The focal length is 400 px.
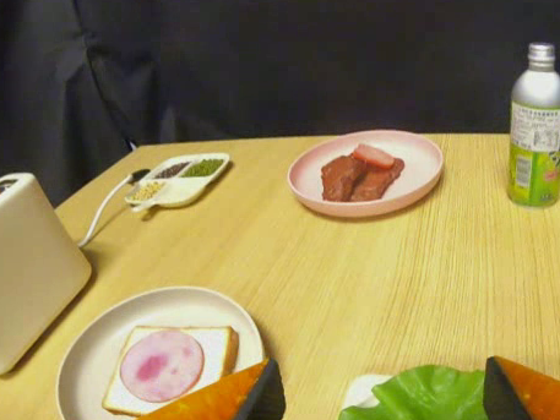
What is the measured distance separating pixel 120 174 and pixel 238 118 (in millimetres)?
323

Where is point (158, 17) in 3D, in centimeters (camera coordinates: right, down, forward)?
(-34.8, -55.1, 89.9)

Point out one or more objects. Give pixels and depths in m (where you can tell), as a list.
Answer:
- small divided dish (178, 179): 0.656 m
- bottle (539, 129): 0.303 m
- cream toaster (4, 273)
- pink plate (416, 183)
- cream plate (87, 356): 0.322 m

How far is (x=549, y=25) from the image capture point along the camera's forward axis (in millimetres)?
447

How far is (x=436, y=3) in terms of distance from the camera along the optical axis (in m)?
0.530

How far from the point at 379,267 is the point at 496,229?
127 mm

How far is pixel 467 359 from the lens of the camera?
0.801 ft

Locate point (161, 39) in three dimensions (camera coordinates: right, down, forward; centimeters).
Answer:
(-34.2, -49.9, 94.7)

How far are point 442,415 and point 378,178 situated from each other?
1.152ft

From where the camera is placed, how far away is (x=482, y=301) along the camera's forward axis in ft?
0.942

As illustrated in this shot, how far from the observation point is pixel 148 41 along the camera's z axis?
0.974 meters

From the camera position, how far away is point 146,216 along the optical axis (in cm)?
60.5

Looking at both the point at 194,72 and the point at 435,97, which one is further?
the point at 194,72

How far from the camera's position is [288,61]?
0.767m

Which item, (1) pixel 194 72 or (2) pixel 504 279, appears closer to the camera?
(2) pixel 504 279

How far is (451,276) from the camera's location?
324 millimetres

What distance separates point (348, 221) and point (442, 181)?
0.133m

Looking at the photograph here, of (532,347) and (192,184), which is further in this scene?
(192,184)
